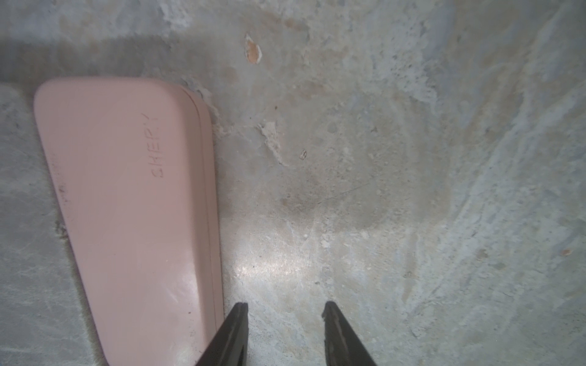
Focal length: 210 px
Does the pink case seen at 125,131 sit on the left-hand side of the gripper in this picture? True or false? True
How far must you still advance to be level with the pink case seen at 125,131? 0.029 m
